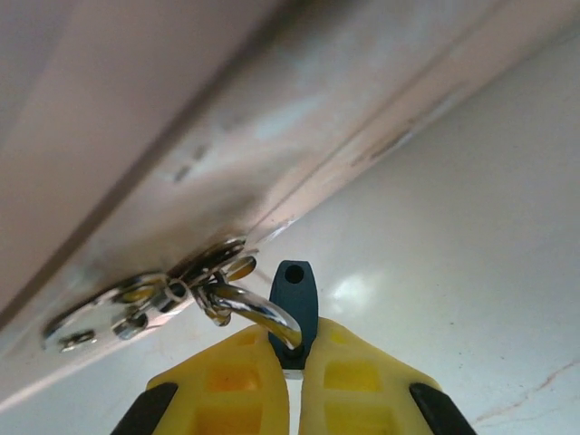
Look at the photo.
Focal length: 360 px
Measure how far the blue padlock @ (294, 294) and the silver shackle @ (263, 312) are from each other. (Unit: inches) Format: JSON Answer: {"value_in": 0.4}
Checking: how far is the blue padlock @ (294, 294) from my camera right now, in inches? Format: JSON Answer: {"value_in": 3.4}
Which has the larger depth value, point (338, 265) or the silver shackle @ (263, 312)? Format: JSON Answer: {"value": "point (338, 265)"}
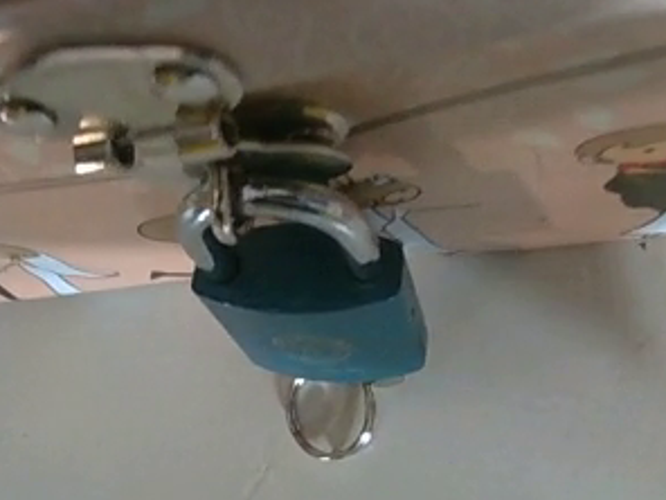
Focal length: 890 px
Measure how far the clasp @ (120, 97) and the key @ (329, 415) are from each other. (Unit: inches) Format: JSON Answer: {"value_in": 3.0}
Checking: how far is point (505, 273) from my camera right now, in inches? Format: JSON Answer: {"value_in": 5.2}
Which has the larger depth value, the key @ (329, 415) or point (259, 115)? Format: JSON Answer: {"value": "key @ (329, 415)"}
